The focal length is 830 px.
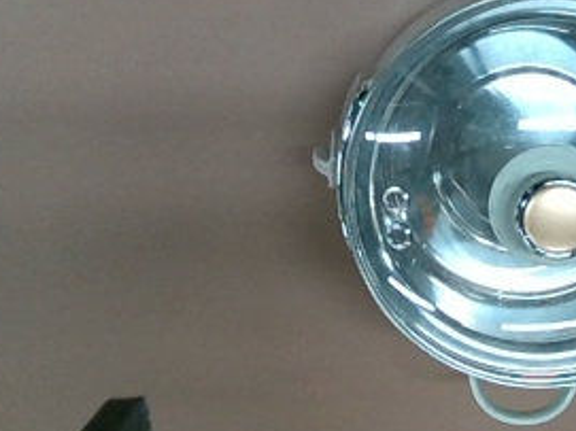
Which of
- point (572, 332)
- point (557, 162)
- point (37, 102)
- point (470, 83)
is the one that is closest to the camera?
point (557, 162)

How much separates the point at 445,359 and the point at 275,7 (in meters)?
0.278

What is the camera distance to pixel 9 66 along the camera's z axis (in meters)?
0.643

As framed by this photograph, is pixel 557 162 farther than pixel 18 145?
No

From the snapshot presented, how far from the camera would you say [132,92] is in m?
0.632

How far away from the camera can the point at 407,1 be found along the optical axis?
58.0 cm

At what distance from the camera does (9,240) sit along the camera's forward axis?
677 mm

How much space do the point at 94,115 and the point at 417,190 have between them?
0.844 ft

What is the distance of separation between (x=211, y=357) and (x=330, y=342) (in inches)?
3.64

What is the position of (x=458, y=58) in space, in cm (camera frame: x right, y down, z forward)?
(11.0, -10.2, 52.3)

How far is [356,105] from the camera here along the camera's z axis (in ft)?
1.643

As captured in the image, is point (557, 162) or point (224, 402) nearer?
point (557, 162)

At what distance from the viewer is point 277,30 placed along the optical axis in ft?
1.976

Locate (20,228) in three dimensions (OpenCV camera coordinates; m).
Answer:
(-0.197, 0.006, 0.673)

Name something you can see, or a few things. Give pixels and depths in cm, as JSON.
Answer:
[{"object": "lidded steel pot", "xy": [547, 196], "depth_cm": 41.7}]

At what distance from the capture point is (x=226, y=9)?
60.5cm

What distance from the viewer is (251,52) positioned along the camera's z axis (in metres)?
0.609

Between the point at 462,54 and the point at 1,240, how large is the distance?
14.92 inches
